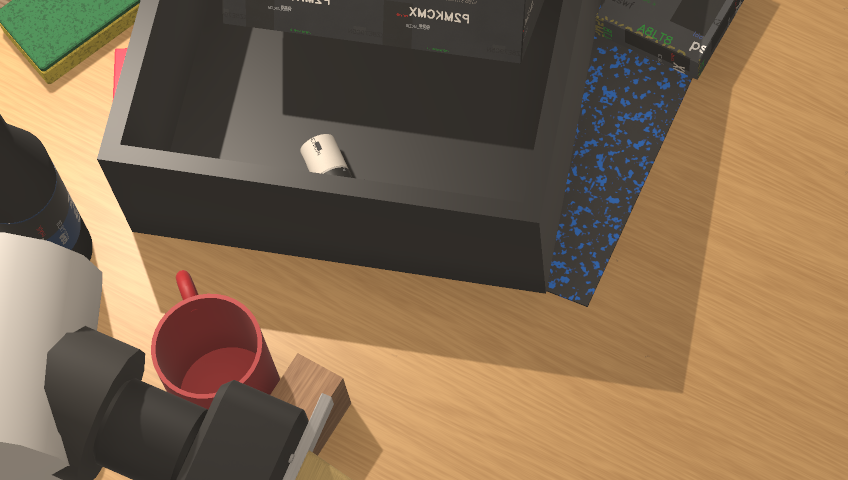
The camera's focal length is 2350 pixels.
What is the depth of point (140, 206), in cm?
162.9
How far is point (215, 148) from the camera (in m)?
1.70
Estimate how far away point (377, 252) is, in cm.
162.2
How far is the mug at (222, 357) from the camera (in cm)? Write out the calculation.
Physical span ≈ 9.2 cm
Edge pixels: (159, 321), (274, 387)
Span in the image = √((274 − 159)² + (387 − 321)²) = 133 px
Distance from the camera = focal length × physical span / span in the image = 2350 × 9.2 / 133 = 162.6 cm
